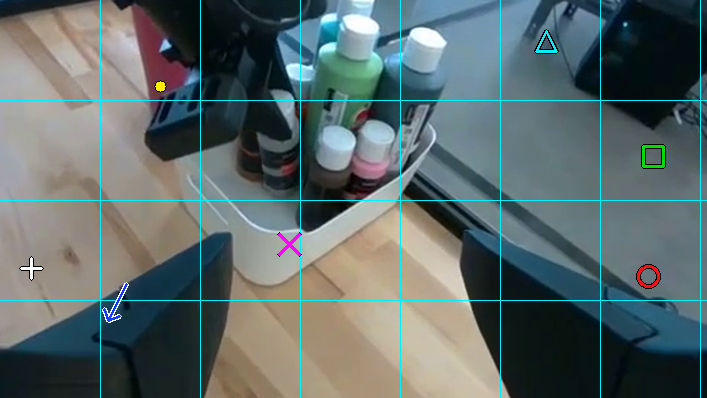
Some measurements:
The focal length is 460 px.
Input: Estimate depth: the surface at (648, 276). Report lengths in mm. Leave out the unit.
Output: 1671
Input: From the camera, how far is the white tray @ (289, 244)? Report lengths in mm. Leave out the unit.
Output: 308
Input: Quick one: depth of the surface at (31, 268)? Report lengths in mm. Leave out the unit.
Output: 316
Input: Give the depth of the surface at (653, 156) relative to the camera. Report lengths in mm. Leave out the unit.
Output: 2191
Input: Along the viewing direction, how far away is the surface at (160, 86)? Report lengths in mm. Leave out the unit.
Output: 414
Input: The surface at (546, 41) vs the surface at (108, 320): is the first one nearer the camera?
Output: nope
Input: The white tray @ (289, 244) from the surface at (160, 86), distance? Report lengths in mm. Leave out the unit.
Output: 223
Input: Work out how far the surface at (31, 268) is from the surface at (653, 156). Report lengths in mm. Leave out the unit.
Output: 2479
